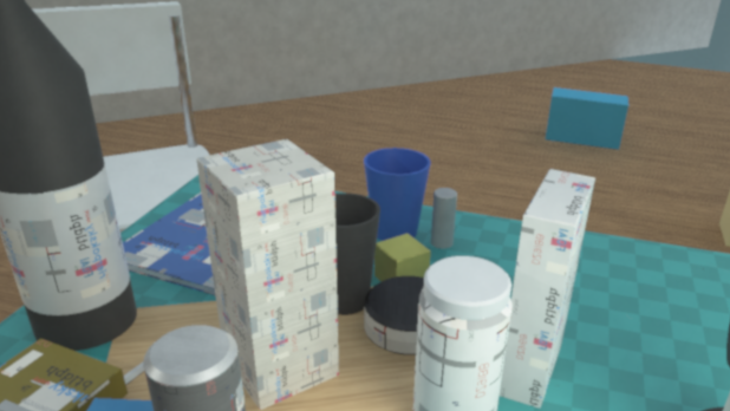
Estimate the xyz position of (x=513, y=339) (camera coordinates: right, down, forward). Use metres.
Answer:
(0.118, 0.106, 0.500)

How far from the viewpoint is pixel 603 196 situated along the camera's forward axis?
2.662m

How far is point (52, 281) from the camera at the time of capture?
55.3 cm

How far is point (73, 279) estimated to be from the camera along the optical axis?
557 millimetres

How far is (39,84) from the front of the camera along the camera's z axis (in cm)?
48.9

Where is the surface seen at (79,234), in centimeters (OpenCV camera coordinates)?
(-23.0, 2.4, 54.5)

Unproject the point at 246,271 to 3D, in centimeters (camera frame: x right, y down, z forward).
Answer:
(-8.2, 4.6, 45.8)

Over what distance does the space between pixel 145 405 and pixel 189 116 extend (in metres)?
1.485

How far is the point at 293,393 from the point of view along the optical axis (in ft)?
1.752

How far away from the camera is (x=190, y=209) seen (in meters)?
0.804

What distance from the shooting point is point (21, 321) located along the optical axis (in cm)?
62.6

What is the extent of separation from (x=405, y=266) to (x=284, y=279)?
197mm

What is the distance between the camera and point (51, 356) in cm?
54.0

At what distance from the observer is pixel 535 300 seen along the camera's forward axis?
18.74 inches
